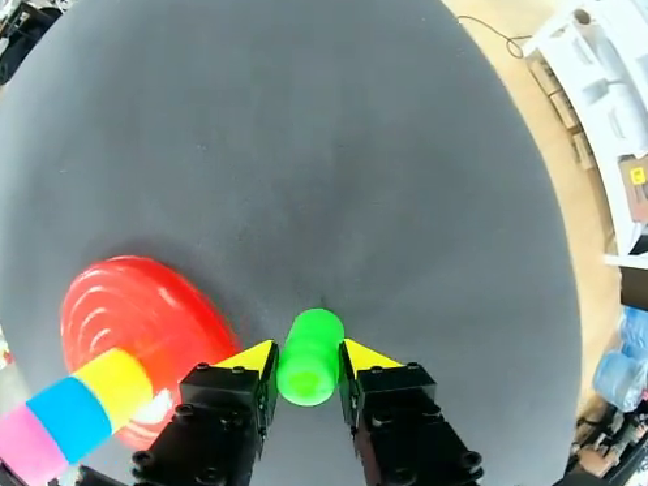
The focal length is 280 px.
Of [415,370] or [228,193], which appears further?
[228,193]

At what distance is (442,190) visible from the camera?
0.155m

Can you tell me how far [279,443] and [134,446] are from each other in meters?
0.135

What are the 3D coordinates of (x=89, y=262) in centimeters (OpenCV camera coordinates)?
(-19.0, 1.6, 16.3)

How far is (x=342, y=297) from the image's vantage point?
0.524ft

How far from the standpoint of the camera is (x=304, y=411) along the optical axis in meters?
0.164

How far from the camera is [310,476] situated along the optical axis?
6.54 inches

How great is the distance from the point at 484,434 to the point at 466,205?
19.1 cm

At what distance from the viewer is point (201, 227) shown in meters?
0.160

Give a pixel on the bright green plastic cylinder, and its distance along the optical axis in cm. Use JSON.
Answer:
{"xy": [308, 355], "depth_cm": 10.2}

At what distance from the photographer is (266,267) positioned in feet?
0.525

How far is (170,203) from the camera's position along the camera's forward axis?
0.525 ft

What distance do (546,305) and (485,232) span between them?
8.6 centimetres

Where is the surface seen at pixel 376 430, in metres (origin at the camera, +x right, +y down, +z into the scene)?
(0.014, 0.051, 0.061)

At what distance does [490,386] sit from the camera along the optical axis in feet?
0.523

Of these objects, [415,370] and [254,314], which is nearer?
[415,370]

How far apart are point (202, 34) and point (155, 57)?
0.145 feet

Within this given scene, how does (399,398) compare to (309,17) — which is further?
(309,17)
